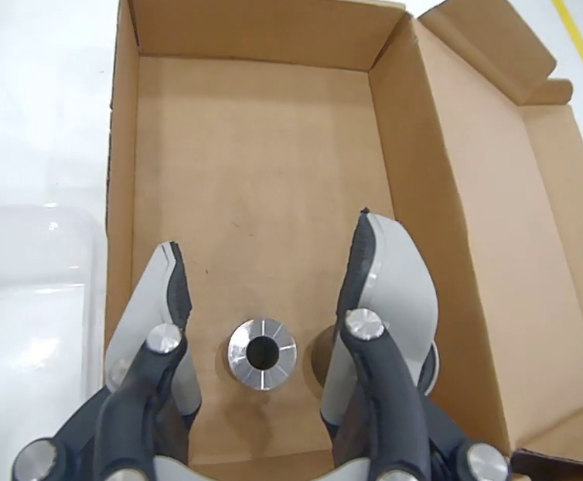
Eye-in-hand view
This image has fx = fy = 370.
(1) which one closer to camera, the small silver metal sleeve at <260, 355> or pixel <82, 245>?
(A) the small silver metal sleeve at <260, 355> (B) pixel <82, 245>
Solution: A
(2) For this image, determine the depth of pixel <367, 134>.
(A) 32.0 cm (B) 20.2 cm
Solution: A
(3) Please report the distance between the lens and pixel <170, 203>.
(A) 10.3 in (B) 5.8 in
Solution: A
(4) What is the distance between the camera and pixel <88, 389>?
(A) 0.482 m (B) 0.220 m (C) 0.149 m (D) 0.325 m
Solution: B
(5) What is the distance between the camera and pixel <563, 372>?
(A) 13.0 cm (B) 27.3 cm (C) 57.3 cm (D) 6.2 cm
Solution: B
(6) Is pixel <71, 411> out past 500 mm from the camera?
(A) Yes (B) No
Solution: B
